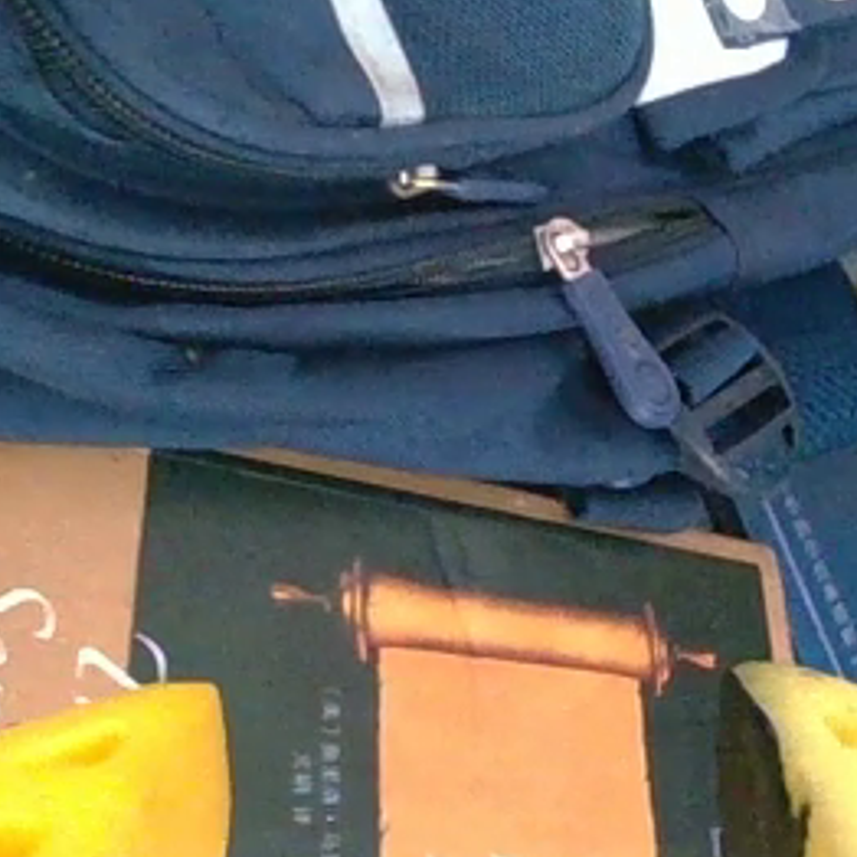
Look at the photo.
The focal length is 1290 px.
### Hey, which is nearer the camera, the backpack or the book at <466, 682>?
backpack

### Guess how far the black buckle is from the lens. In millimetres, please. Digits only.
243

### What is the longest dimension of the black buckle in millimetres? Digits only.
34

